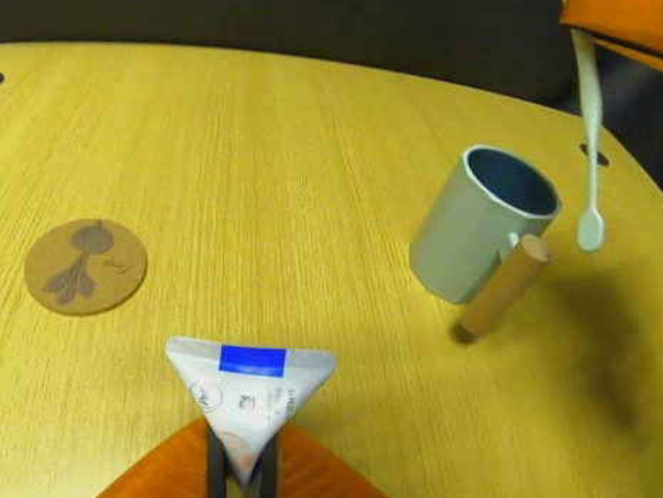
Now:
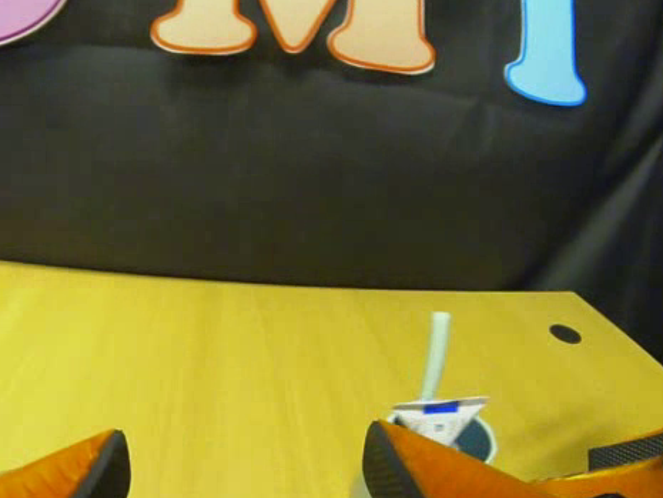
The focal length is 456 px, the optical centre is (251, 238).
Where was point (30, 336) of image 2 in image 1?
[90, 101]
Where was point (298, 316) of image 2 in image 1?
[346, 93]
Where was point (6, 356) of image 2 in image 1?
[68, 118]
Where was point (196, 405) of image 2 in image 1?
[260, 153]
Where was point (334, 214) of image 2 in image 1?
[384, 4]
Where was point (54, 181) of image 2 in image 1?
out of view
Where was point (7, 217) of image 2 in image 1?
[59, 2]
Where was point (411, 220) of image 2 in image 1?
[455, 21]
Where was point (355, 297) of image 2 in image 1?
[397, 85]
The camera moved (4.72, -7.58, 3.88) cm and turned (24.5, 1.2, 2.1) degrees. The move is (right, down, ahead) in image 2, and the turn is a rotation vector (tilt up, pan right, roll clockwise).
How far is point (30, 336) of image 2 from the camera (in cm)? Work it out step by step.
Same point in image 1: (90, 101)
Lens distortion: too large to triangulate
Depth by eye ≈ 42.7 cm
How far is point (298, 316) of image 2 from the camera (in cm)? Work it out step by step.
Same point in image 1: (346, 93)
Lens distortion: too large to triangulate
Depth by eye ≈ 55.0 cm
